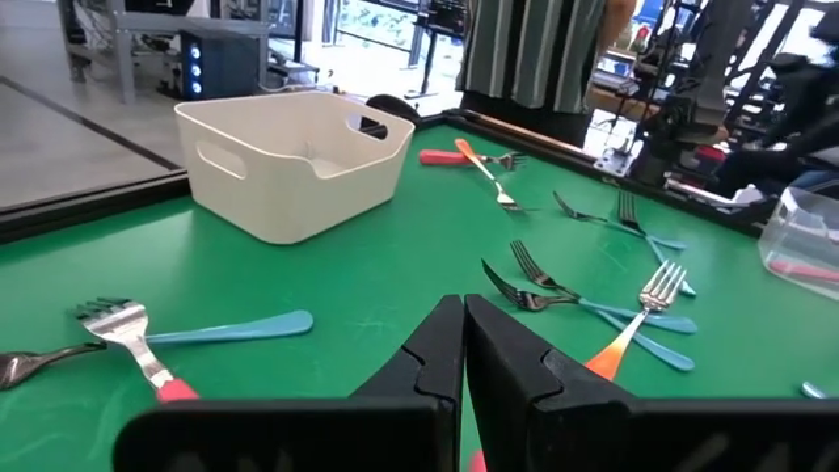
Which side of the image would the red-handled fork near <112, 316> move toward on its way to the orange-handled fork near <660, 293>, the left or the right? Right
Does sliding the red-handled fork near <112, 316> across to the orange-handled fork near <660, 293> bring it closer to the camera or take it farther from the camera? Farther
